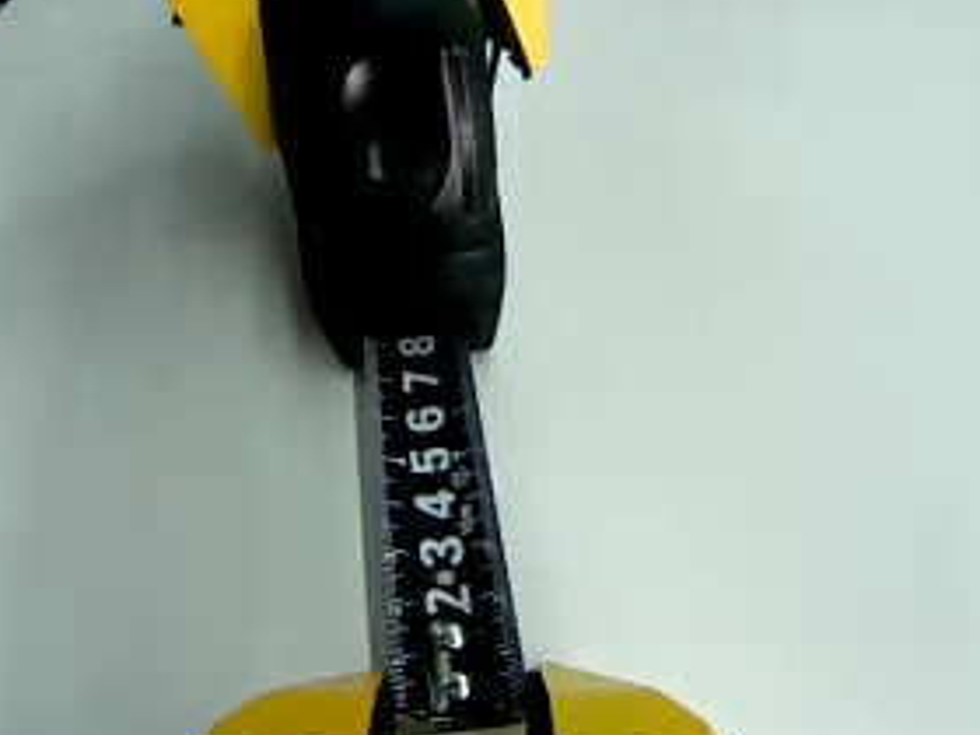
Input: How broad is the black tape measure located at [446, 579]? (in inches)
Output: 0.9
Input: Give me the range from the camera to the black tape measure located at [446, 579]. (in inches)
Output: 4.9
